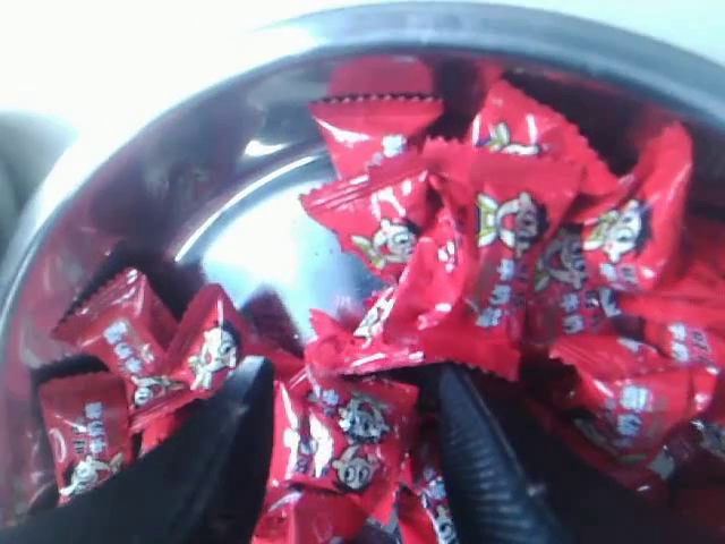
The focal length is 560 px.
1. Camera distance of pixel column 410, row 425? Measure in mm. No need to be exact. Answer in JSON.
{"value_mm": 134}
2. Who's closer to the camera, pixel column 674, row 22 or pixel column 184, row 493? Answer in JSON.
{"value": "pixel column 184, row 493"}
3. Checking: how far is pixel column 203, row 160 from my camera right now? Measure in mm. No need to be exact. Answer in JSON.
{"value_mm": 137}
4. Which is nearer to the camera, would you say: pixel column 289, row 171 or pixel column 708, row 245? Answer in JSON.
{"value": "pixel column 708, row 245"}
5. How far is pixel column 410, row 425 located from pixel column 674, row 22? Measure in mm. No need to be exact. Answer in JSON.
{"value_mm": 106}
